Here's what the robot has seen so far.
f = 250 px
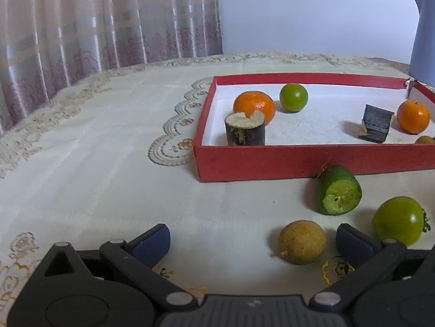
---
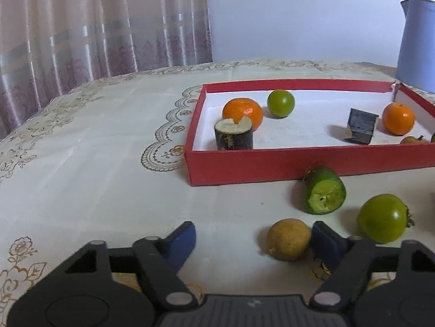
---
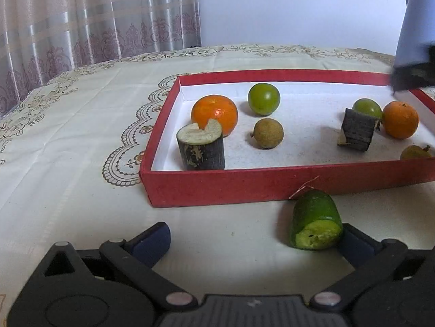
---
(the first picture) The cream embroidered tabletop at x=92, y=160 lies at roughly twenty-three centimetres from the camera.
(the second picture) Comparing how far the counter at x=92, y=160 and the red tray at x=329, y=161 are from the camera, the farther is the counter.
